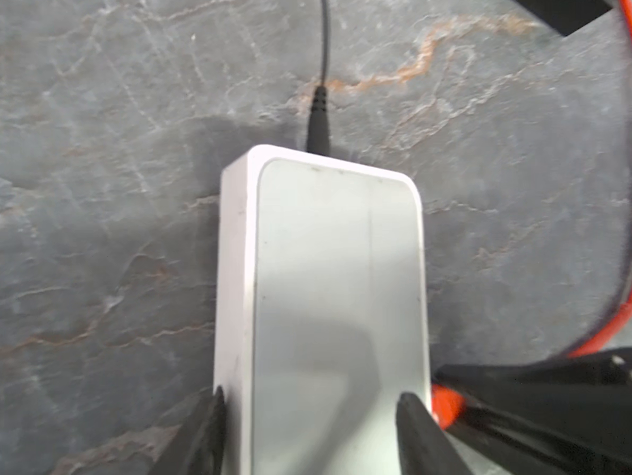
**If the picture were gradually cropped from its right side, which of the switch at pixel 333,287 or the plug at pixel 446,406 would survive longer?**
the switch

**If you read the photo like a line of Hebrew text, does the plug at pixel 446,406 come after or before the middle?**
before

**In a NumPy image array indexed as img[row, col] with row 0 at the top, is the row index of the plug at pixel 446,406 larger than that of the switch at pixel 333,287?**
yes

